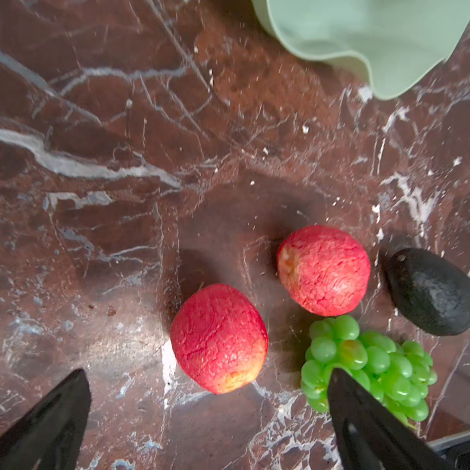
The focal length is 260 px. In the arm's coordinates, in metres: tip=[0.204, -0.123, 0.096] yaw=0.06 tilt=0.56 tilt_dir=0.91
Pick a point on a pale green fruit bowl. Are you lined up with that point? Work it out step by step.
Pale green fruit bowl: at (387, 40)
Spot straight below the gripper: (152, 307)
Gap right in the picture ≈ 0.168 m
Gap up in the picture ≈ 0.179 m
Picture right, in the arm's axes = (cos(yaw), sin(yaw)) = (cos(0.06), sin(0.06)) = (0.998, 0.060)
Picture up, in the arm's axes = (-sin(yaw), cos(yaw)) = (-0.060, 0.998)
Move = gap right * picture right + gap up * picture up = 0.168 * (0.998, 0.060) + 0.179 * (-0.060, 0.998) = (0.157, 0.189) m
New position = tip + move = (0.204, -0.123) + (0.157, 0.189) = (0.361, 0.066) m
Length of the move = sqrt(0.157^2 + 0.189^2) = 0.246 m
Lined up (within 0.02 m)? 0.246 >= 0.02, so no
